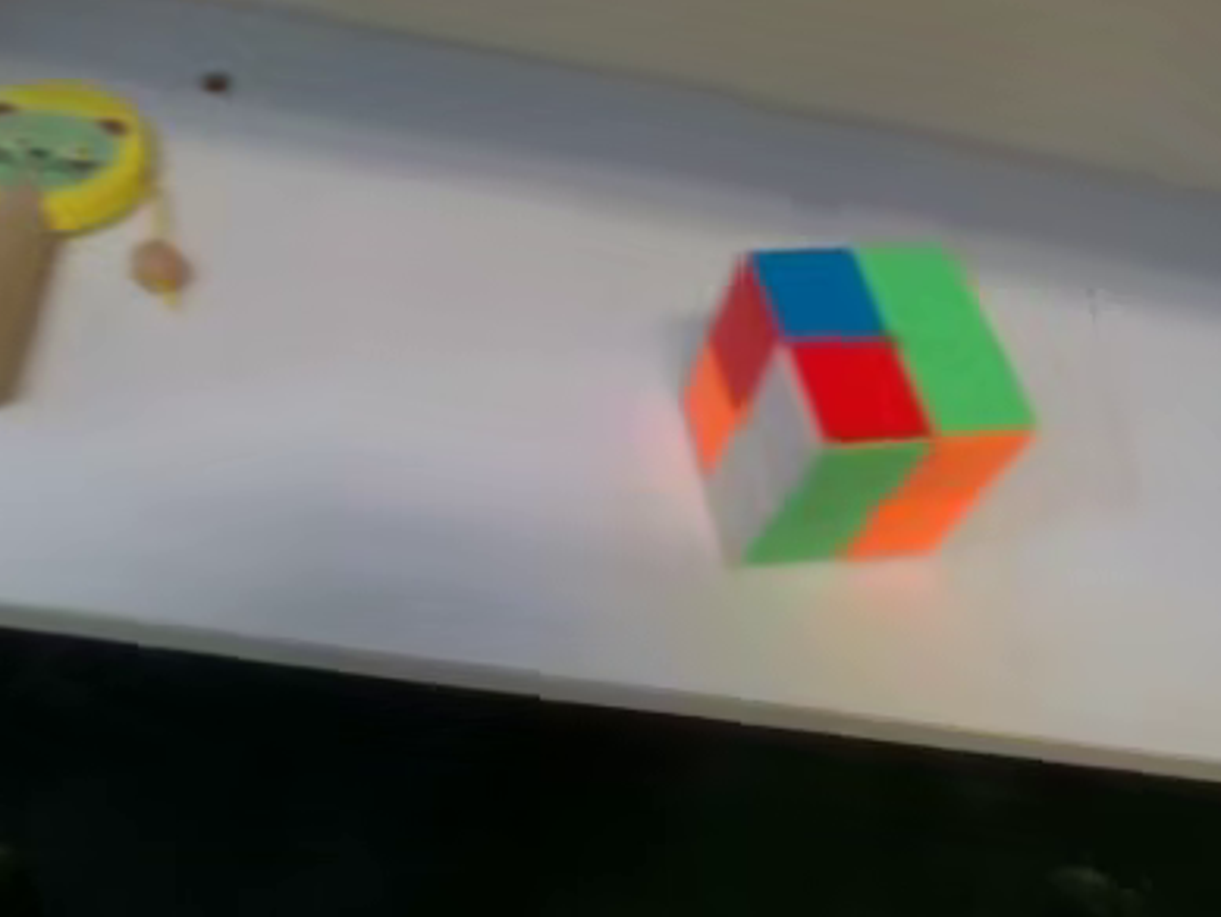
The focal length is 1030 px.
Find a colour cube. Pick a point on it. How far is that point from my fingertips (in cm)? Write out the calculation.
Where the fingertips would meet: pixel (537, 875), depth ≈ 9.9 cm
Colour cube: pixel (855, 409), depth ≈ 19.9 cm
Forward = object depth − fingertip depth = 19.9 − 9.9 = 10.0 cm
Right of the fingertips ≈ 6.2 cm
Down from the fingertips ≈ -5.9 cm
Straight-line distance = √(forward² + right² + down²) = √(10.0² + 6.2² + (-5.9)²) = 13.2 cm
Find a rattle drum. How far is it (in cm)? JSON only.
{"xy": [7, 218], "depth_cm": 23.9}
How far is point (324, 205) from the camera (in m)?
0.272
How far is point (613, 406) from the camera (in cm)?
25.6
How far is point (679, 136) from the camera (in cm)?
30.8
